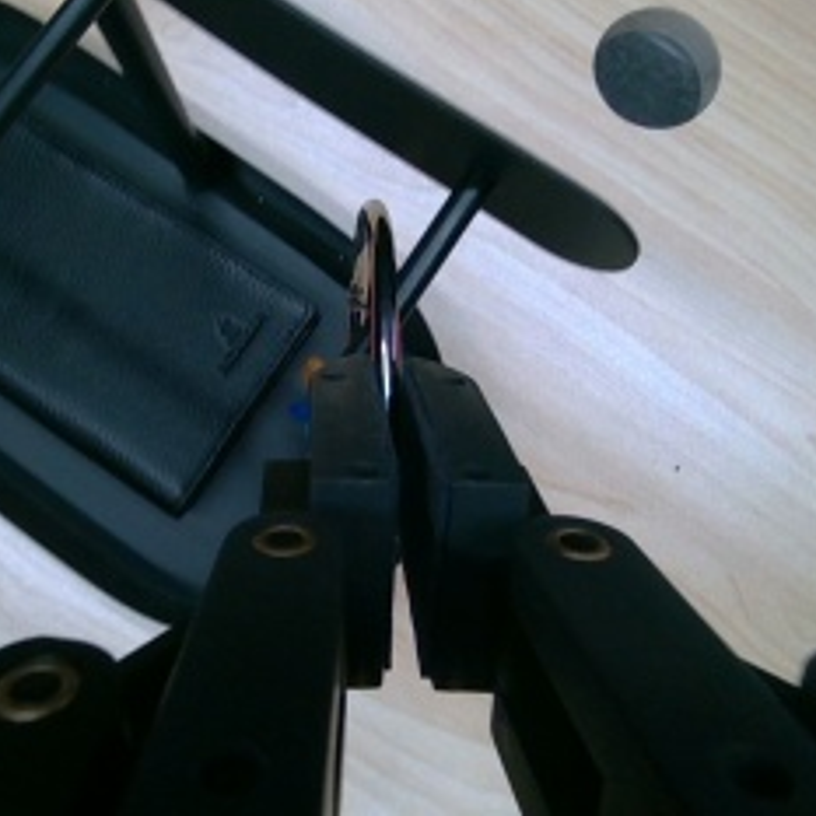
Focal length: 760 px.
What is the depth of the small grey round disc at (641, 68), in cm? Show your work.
Physical size ≈ 5.0 cm
Edge pixels: (593, 68), (719, 68)
Size in pixels = 719 - 593 = 126 px
Distance from the camera = focal length × physical size / size in pixels = 760 × 5.0 / 126 = 30.2 cm
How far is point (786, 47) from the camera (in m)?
0.30
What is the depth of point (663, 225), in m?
0.30
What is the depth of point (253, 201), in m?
0.30
